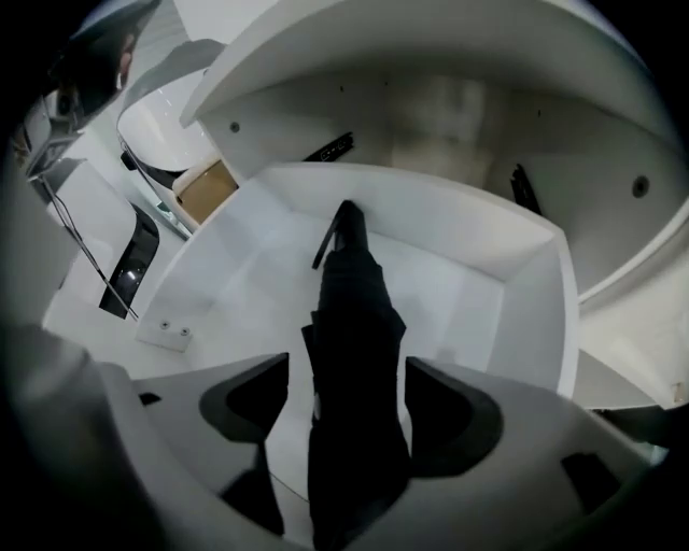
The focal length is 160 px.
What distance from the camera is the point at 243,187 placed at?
18.1 centimetres

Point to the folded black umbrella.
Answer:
(354, 312)

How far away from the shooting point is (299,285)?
0.188m

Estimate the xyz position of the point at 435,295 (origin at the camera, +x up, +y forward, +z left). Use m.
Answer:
(-0.020, 0.157, -0.093)

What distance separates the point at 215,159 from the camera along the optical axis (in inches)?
8.26

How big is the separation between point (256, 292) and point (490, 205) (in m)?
0.262

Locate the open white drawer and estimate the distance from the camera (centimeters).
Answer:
[475,285], 15.0 centimeters

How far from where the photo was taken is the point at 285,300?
0.183 metres

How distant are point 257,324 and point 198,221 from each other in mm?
253

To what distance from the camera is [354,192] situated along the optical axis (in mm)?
165

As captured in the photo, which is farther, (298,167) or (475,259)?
(298,167)

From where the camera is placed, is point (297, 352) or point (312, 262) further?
point (312, 262)

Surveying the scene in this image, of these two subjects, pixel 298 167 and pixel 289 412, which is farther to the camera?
pixel 298 167

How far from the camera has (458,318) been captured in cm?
14.2

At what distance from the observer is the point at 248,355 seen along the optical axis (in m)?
0.163

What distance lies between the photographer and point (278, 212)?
0.777 ft

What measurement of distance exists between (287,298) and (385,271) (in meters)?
0.117

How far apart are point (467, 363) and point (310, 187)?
262 millimetres

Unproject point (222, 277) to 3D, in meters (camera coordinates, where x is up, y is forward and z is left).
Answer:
(-0.001, 0.198, 0.175)
